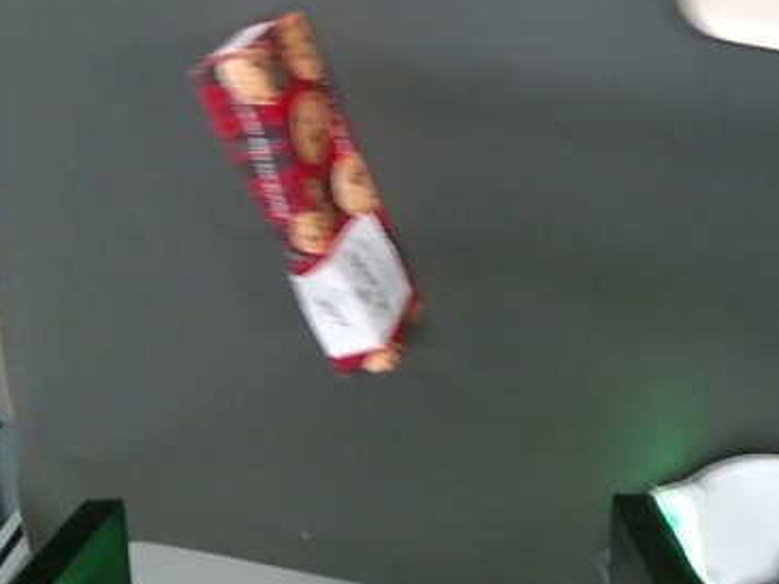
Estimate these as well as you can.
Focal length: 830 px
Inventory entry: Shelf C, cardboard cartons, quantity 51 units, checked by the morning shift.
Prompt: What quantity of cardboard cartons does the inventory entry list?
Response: 51 units

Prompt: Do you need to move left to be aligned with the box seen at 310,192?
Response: Yes

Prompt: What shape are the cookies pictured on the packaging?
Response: Round

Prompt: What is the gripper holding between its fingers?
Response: Nothing; it is open and empty

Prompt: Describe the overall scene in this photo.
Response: A red and white package printed with pictures of cookies lies on a plain dark grey surface. Dark gripper fingers show at the two bottom corners, and parts of white objects are visible at the right edge. The image is somewhat blurry, with a faint green glow near the lower right.

